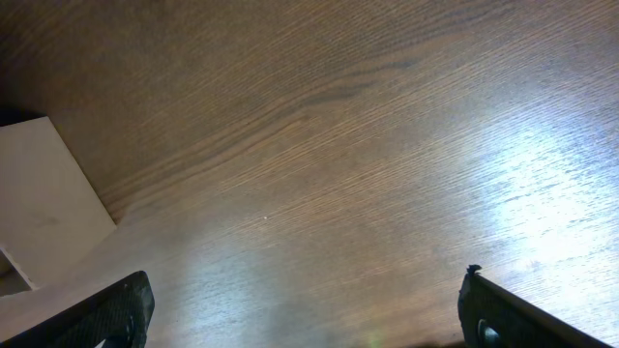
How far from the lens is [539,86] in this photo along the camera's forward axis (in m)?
0.246

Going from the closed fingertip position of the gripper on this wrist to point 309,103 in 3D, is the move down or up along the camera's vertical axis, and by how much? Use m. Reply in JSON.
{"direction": "up", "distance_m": 0.095}

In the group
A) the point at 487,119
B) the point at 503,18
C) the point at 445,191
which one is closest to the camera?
the point at 503,18

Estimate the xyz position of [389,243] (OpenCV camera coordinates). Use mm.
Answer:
(84, 71, 318)

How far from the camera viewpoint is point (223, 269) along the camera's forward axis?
358mm

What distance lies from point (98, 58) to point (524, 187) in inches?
15.77

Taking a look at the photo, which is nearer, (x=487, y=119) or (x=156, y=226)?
(x=487, y=119)

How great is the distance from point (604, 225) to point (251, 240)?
336mm

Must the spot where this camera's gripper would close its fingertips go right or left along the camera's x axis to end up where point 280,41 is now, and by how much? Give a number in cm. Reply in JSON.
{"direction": "left", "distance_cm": 2.2}

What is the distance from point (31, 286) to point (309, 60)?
0.981 feet

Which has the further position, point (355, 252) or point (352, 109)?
point (355, 252)

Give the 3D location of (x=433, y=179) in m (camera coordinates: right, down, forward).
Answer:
(0.116, 0.006, 0.286)

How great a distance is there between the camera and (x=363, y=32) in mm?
246

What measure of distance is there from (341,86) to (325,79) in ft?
0.049

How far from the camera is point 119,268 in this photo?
379mm

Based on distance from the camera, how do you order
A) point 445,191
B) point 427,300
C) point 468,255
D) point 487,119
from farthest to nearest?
point 427,300
point 468,255
point 445,191
point 487,119

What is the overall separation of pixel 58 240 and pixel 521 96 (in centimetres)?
42.1

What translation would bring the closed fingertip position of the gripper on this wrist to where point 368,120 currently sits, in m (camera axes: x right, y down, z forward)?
(0.054, -0.081, 0.178)

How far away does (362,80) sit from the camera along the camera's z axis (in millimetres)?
260

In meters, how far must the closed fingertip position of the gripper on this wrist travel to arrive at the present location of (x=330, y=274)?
0.261

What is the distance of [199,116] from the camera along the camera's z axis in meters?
0.290

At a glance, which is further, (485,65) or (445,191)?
(445,191)

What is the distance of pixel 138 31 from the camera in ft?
0.874

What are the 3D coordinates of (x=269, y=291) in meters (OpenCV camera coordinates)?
(-0.043, 0.138, 0.363)

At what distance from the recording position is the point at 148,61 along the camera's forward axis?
0.904ft

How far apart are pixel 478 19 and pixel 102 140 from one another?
0.353 meters

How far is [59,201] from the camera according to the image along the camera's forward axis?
0.972ft
